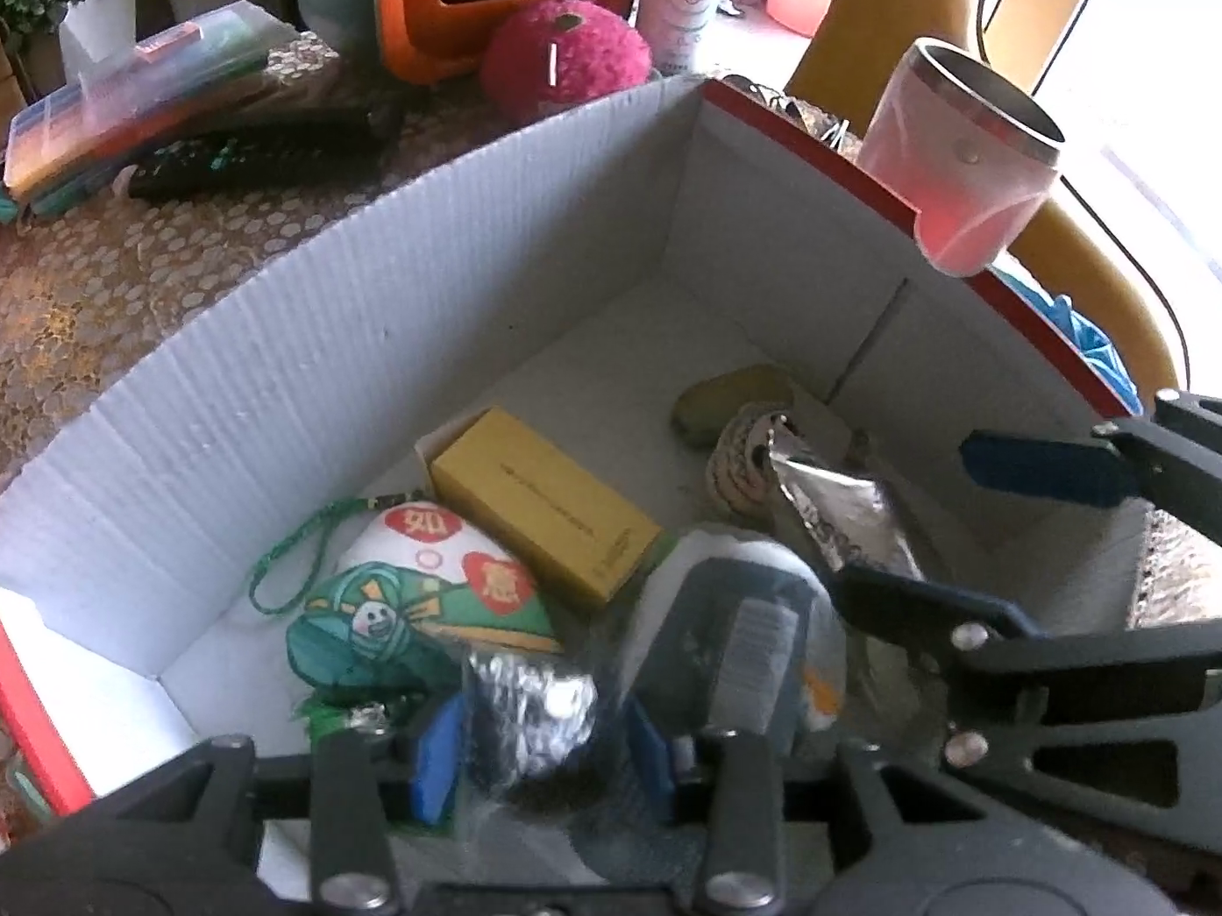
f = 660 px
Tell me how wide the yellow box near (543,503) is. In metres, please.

0.03

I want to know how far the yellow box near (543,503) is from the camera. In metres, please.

0.20

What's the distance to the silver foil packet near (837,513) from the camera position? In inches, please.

7

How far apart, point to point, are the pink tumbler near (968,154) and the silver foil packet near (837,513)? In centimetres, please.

17

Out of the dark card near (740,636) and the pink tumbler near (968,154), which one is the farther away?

pink tumbler

